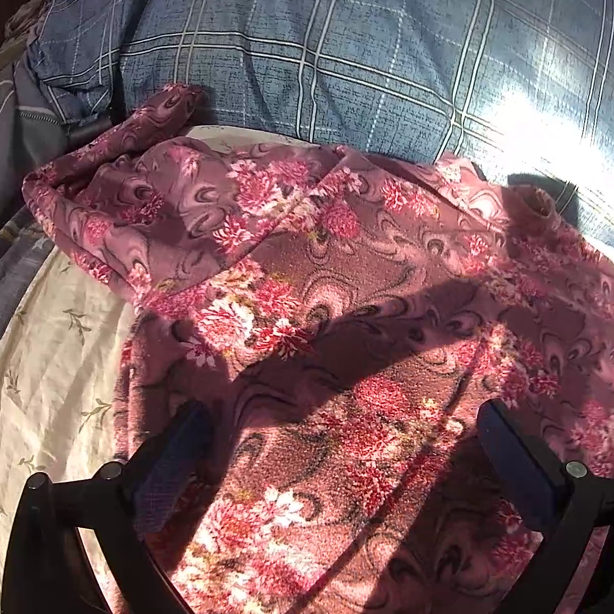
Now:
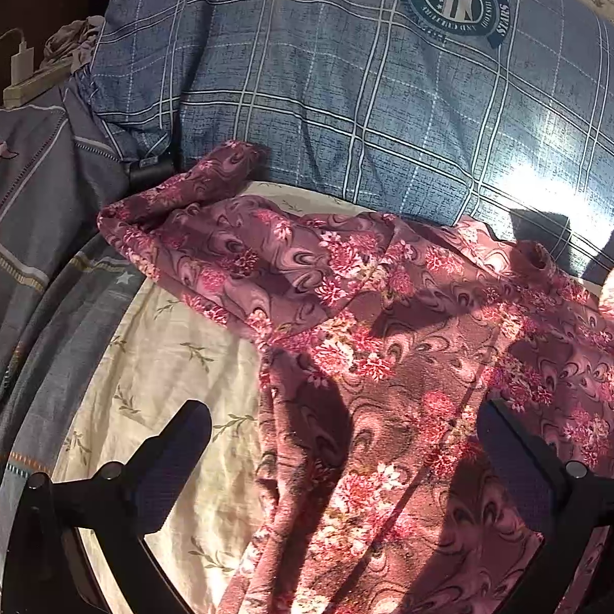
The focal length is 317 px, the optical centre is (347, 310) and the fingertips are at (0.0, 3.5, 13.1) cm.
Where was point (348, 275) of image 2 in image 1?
[260, 212]
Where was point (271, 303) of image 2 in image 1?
[148, 253]
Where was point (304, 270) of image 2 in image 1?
[203, 208]
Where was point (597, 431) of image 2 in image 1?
[613, 433]
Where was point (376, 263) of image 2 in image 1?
[301, 196]
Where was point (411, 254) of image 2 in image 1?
[360, 186]
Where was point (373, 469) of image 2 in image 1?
[257, 497]
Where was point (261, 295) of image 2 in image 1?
[139, 244]
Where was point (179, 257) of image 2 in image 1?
[71, 209]
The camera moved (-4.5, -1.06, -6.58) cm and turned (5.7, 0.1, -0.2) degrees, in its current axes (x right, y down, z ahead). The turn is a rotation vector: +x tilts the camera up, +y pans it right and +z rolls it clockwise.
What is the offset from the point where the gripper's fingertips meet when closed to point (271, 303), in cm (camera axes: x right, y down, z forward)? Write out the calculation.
In image 1: (148, 253)
Lens distortion: too large to triangulate
Depth by eye ≈ 19.4 cm
Right of the camera ≈ -4.8 cm
Down from the camera ≈ -0.4 cm
From the fingertips = (right, down, depth) - fingertips = (-4.8, -0.4, 19.4) - (0.0, 3.5, 13.1) = (-4.8, -3.9, 6.3) cm
Between the fingers? no
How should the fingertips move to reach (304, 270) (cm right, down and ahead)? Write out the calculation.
In image 1: (203, 208)
Lens distortion: too large to triangulate
Depth by eye ≈ 21.6 cm
Right of the camera = (x - centre x) · depth / focal length = (304 - 347) · 21.6 / 317 = -2.9 cm
Down from the camera = (y - centre y) · depth / focal length = (270 - 310) · 21.6 / 317 = -2.7 cm
From the fingertips = (right, down, depth) - fingertips = (-2.9, -2.7, 21.6) - (0.0, 3.5, 13.1) = (-2.9, -6.2, 8.5) cm
Between the fingers? no
